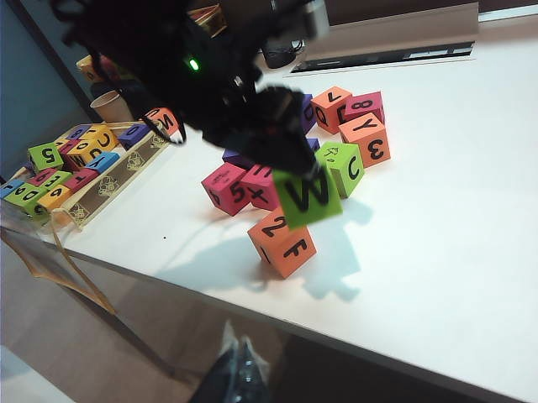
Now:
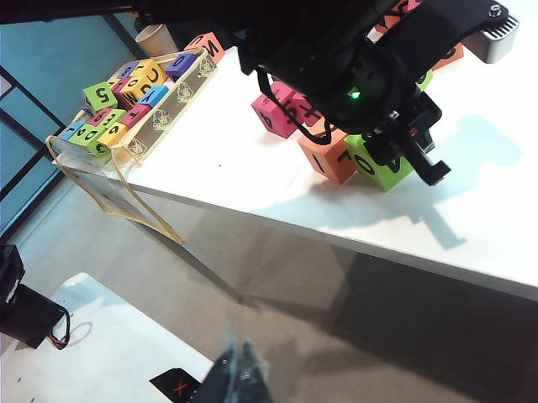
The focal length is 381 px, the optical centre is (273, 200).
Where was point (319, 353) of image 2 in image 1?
out of view
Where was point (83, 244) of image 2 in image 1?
[0, 305]
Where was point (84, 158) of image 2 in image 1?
[19, 218]
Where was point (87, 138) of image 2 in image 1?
[25, 198]
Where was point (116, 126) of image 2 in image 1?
[59, 189]
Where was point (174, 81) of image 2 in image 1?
[126, 149]
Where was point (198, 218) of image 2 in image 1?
[134, 282]
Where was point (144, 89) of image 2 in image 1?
[93, 153]
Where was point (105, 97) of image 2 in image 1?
[51, 158]
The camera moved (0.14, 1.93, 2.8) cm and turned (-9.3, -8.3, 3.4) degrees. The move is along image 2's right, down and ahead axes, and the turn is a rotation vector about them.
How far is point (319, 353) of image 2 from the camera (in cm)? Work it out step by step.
Match in image 1: out of view, so can't triangulate
Estimated depth ≈ 111.2 cm
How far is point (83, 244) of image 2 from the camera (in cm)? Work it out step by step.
Match in image 1: (0, 305)
Lens distortion: small
Without the rotation = (0, 305) rotated by (9.3, 8.3, -3.4) degrees = (87, 247)
Shift in x = 87 - 83 = 4 px, too small to triangulate
Estimated depth ≈ 207.1 cm
